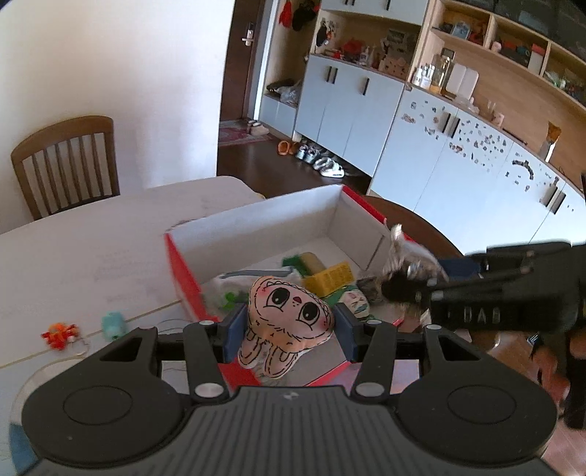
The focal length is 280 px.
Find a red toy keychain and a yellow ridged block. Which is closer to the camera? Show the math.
Red toy keychain: pixel (66, 333), depth ≈ 24.2 cm
Yellow ridged block: pixel (336, 276), depth ≈ 36.2 cm
Comparison: 24.2 < 36.2
Answer: red toy keychain
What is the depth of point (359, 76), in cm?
173.6
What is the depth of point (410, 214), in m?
0.546
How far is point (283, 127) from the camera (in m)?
2.594
